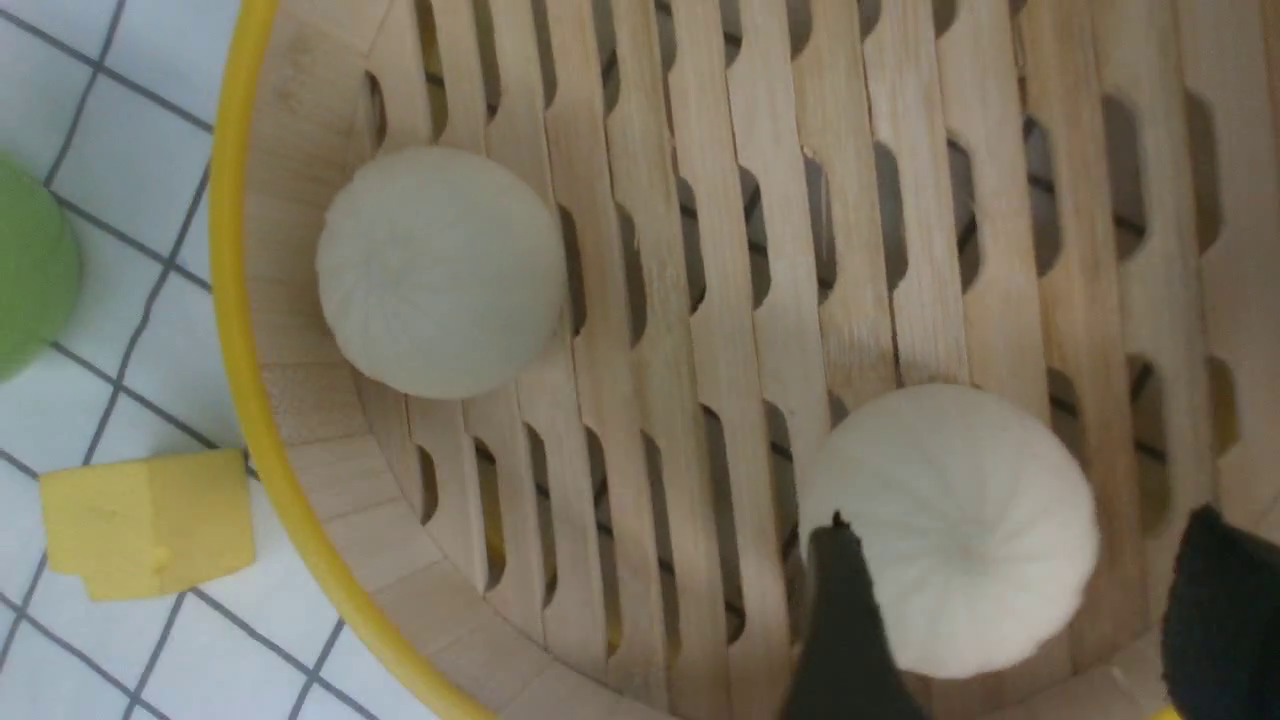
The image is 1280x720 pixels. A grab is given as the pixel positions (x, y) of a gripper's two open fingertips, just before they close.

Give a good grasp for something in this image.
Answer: [[160, 402], [206, 629]]

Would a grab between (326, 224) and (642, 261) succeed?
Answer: No

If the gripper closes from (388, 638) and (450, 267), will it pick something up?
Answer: No

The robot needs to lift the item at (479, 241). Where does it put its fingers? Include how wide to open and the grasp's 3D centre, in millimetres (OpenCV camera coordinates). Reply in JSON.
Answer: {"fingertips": [[458, 438], [489, 113]], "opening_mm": 72, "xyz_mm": [-41, -22, 202]}

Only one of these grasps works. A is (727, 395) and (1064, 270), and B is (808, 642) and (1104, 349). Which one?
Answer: B

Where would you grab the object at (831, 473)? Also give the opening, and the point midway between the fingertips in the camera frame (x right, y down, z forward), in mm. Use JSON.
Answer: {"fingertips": [[784, 552], [1131, 447]], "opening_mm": 69, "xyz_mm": [57, 25, 179]}

